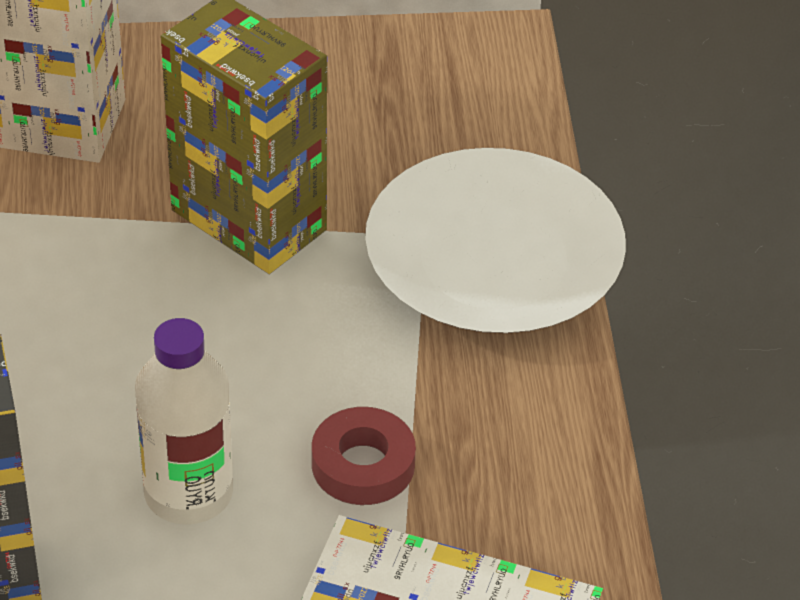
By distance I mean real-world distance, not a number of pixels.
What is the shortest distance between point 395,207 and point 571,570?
1.064ft

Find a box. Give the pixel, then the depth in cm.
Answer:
(246, 132), 159.3 cm

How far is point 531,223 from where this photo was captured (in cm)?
171.1

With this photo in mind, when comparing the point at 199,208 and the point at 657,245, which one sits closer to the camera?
the point at 199,208

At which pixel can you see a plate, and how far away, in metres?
(495, 240), 1.698 metres

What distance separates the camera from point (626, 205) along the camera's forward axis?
2.711 m

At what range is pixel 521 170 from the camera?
68.09 inches

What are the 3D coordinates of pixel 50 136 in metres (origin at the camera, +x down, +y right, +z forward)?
(-0.118, -0.253, 1.739)

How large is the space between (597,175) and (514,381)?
3.797 ft

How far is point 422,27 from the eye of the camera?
186.4 cm

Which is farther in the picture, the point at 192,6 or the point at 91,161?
the point at 192,6

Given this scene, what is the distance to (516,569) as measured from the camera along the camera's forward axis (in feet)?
4.846

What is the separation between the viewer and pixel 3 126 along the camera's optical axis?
1741 mm

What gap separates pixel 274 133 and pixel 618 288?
108.9 cm

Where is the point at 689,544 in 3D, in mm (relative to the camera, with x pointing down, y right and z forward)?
(242, 287, 2381)

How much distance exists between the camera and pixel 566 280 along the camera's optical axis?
1.671 meters

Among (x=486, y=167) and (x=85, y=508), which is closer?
(x=85, y=508)

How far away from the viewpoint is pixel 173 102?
1.634 m

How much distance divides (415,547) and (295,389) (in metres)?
0.169
